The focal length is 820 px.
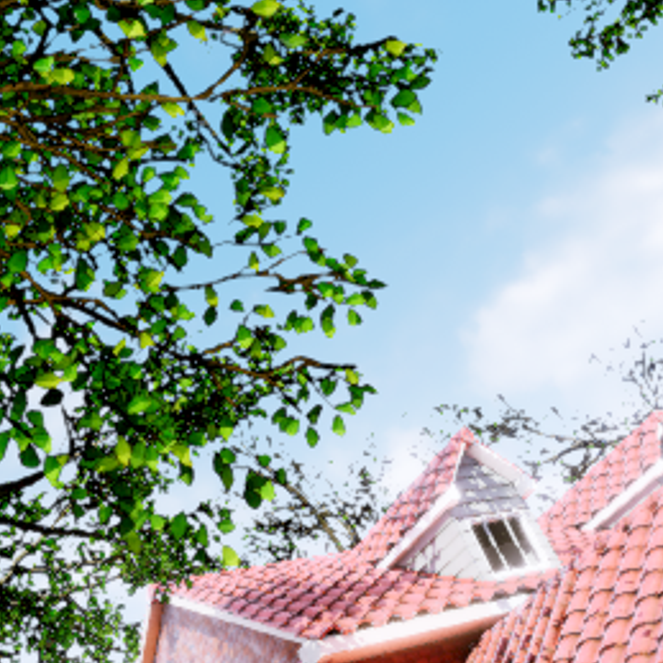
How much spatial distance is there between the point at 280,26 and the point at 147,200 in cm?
957

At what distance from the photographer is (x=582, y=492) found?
2224 centimetres

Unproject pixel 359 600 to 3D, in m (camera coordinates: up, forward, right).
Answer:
(-4.29, 15.19, 0.36)

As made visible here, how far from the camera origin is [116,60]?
4.36m

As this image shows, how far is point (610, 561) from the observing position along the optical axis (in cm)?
1178

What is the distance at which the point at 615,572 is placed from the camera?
456 inches

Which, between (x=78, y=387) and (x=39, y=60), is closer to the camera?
(x=39, y=60)

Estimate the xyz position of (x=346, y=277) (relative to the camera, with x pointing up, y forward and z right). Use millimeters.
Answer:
(400, 5517, 79)

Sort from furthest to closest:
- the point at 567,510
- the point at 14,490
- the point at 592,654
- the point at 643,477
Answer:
the point at 567,510 → the point at 643,477 → the point at 14,490 → the point at 592,654

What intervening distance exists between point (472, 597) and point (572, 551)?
14.3ft

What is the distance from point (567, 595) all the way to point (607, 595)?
51.0 inches

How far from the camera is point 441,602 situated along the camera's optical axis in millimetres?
14366

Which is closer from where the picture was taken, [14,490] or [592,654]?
[592,654]

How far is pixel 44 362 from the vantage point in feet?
14.5

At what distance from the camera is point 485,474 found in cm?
1754

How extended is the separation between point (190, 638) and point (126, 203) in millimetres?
14941

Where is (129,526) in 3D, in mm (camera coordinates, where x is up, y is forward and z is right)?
(-1020, 4771, -1145)

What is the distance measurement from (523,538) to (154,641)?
794 cm

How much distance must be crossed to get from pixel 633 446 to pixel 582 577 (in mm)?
9454

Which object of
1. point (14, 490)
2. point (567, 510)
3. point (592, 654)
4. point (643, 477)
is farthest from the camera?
point (567, 510)

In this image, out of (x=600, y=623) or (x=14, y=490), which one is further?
(x=14, y=490)

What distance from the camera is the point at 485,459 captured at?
17590 millimetres

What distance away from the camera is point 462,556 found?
1631 centimetres
